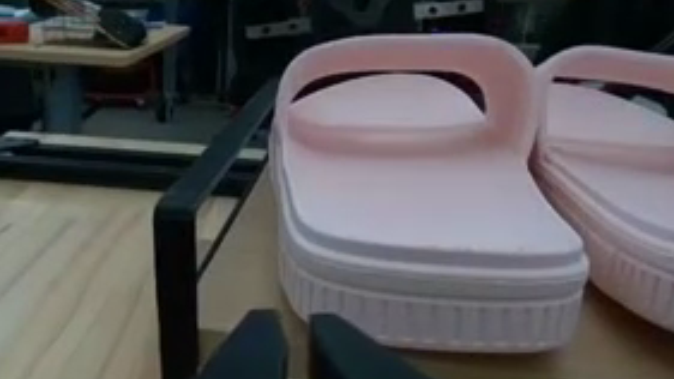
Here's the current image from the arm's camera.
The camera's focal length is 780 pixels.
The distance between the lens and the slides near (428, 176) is 25 centimeters.
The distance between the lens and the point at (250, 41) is 59 centimeters.
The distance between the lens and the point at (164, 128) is 426 centimeters.
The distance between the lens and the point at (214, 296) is 22 centimeters.
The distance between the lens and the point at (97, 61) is 203 centimeters.
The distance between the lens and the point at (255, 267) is 24 centimeters.
